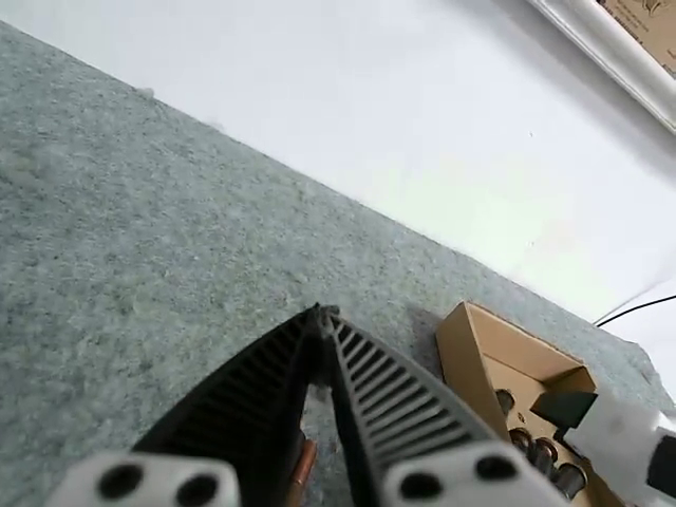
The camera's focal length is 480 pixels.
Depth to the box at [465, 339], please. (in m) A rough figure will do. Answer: I'd estimate 0.37 meters.
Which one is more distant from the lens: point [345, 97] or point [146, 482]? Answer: Probably point [345, 97].
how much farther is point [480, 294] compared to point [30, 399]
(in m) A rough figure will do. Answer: It's 0.33 meters farther away.
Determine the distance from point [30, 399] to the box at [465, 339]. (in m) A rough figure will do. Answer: 0.28 meters
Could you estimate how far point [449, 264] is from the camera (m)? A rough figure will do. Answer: Around 0.53 meters.
